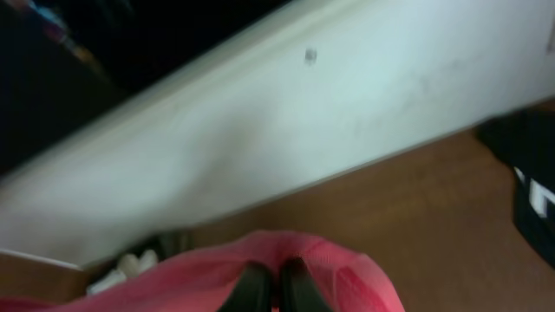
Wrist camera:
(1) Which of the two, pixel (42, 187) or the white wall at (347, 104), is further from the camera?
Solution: Pixel (42, 187)
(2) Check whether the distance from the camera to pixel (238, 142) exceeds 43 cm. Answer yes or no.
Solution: Yes
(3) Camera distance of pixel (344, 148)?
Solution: 62.5 cm
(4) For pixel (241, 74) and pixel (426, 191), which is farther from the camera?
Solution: Pixel (426, 191)
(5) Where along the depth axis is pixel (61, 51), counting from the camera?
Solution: 57.5 cm
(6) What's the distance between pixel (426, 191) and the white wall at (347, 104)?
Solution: 24.7 cm
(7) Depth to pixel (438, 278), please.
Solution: 48.4 cm
